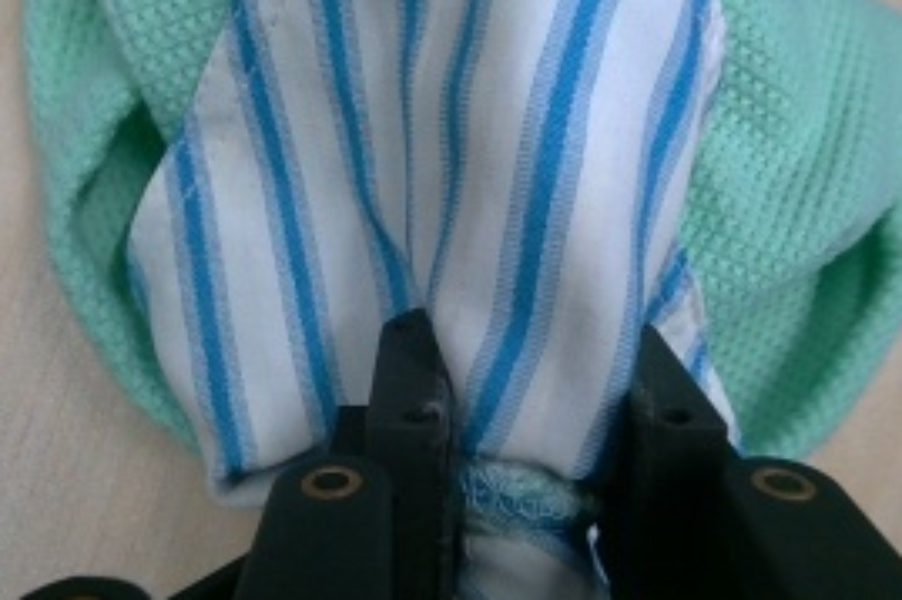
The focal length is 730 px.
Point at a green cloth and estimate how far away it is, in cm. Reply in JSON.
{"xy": [766, 212], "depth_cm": 9.7}
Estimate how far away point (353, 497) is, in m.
0.068
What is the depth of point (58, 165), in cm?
10.2
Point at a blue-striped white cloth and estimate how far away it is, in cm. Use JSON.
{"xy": [430, 152], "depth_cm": 8.3}
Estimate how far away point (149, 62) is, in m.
0.095
